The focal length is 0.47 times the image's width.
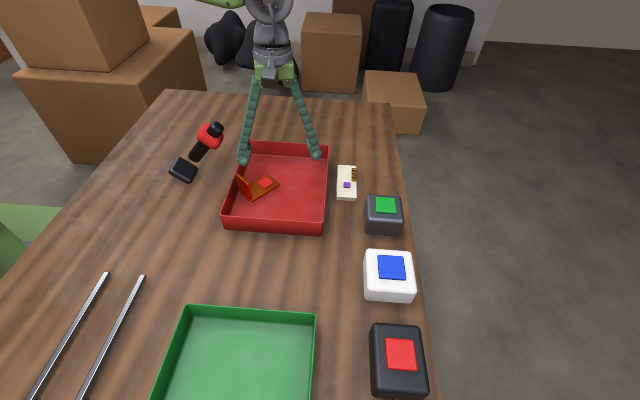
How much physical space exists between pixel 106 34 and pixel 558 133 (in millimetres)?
3056

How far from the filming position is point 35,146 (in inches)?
81.93

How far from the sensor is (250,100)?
1.934 ft

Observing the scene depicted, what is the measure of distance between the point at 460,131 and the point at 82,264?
2.439 meters

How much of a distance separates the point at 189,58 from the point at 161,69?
0.384 meters

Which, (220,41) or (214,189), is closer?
(214,189)

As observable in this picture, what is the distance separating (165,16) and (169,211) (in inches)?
105.43

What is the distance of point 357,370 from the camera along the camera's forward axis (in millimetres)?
498

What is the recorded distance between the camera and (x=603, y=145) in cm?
231.7

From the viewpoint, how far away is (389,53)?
111.62 inches

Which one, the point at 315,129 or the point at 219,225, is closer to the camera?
the point at 219,225

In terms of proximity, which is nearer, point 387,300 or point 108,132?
point 387,300

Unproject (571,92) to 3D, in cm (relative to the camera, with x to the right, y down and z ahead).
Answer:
(234.6, -100.3, 289.2)

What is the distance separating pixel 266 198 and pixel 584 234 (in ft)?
6.158

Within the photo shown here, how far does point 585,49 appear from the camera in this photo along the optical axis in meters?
3.666

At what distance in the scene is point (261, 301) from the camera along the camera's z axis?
22.53 inches

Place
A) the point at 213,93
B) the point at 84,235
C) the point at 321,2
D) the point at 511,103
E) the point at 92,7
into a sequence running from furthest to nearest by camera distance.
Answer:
the point at 321,2 → the point at 511,103 → the point at 92,7 → the point at 213,93 → the point at 84,235

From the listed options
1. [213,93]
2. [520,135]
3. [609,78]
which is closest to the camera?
[213,93]

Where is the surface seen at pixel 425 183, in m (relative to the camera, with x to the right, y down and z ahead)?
(0.667, -0.104, 1.961)

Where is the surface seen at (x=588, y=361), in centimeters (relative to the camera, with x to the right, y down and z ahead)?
(109.1, 65.6, 126.0)

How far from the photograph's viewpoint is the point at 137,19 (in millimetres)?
1773

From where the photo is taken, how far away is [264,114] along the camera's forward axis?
39.80 inches

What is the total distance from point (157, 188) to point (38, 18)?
1.366 meters
